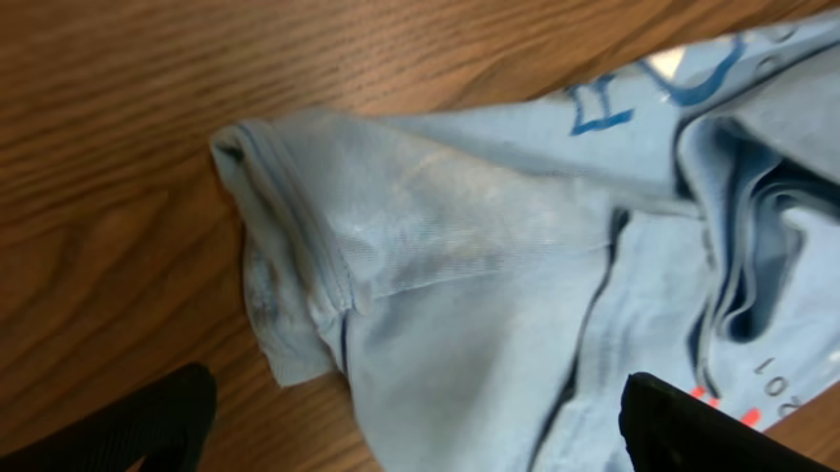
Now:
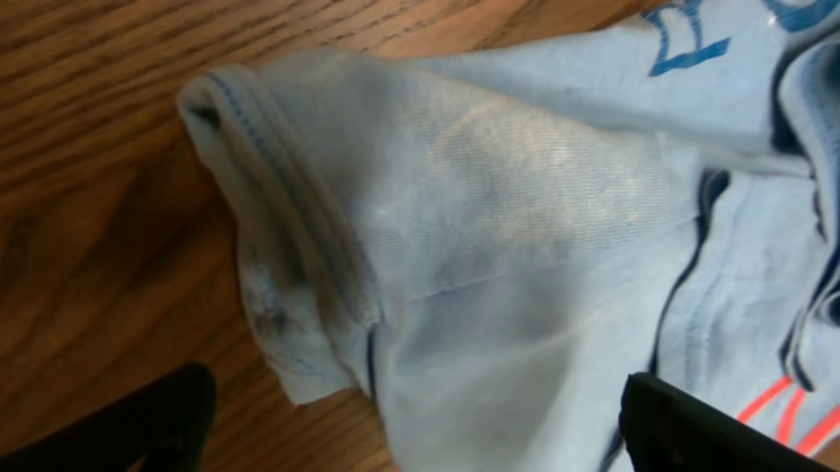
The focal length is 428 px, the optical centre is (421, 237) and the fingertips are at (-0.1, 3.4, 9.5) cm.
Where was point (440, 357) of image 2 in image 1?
[398, 342]
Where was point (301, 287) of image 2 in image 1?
[294, 284]
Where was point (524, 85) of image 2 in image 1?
[473, 138]
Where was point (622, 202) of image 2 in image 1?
[539, 229]
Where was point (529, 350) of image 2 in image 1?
[468, 341]
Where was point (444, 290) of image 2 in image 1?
[403, 290]
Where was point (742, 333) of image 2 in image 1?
[646, 340]
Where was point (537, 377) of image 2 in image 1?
[476, 364]
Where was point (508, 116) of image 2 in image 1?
[454, 163]
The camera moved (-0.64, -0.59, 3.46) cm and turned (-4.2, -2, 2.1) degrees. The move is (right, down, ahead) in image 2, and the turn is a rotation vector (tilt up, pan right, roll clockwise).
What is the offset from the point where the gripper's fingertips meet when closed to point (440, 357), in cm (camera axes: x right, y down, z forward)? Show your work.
Match in image 1: (398, 342)
Lens distortion: small
Without the rotation = (398, 342) rotated by (4.2, 2, -2.1) degrees = (416, 310)
Shift in y = 310 − 357 = -47 px
Pixels from centre = 310 − 237 = 73 px
Depth = (focal length × move down − pixels from centre × move ahead) ÷ shift = (428 × (-0.59) − 73 × 3.46) ÷ (-47) = (-252.52 − 252.58) ÷ (-47) = -505.1 ÷ (-47) = 10.7 cm
Right of the camera = (x − centre x) × depth ÷ focal length = (440 − 421) × 10.7 ÷ 428 = 0.5 cm
Down from the camera = (y − centre y) × depth ÷ focal length = (357 − 237) × 10.7 ÷ 428 = 3.0 cm
From the fingertips = (right, down, depth) − fingertips = (0.5, 3.0, 10.7) − (-0.1, 3.4, 9.5) = (0.6, -0.4, 1.2) cm
If I closed now, would that point be between the fingertips? maybe
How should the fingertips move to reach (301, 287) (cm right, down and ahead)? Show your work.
Match in image 1: (294, 284)
Lens distortion: small
Without the rotation = (294, 284) rotated by (4.2, 2, -2.1) degrees = (312, 256)
Shift in y = 256 − 287 = -31 px
Pixels from centre = 256 − 237 = 19 px
Depth = (focal length × move down − pixels from centre × move ahead) ÷ shift = (428 × (-0.59) − 19 × 3.46) ÷ (-31) = (-252.52 − 65.74) ÷ (-31) = -318.26 ÷ (-31) = 10.3 cm
Right of the camera = (x − centre x) × depth ÷ focal length = (301 − 421) × 10.3 ÷ 428 = -2.9 cm
Down from the camera = (y − centre y) × depth ÷ focal length = (287 − 237) × 10.3 ÷ 428 = 1.2 cm
From the fingertips = (right, down, depth) − fingertips = (-2.9, 1.2, 10.3) − (-0.1, 3.4, 9.5) = (-2.8, -2.2, 0.8) cm
If I closed now, would that point be between the fingertips? no
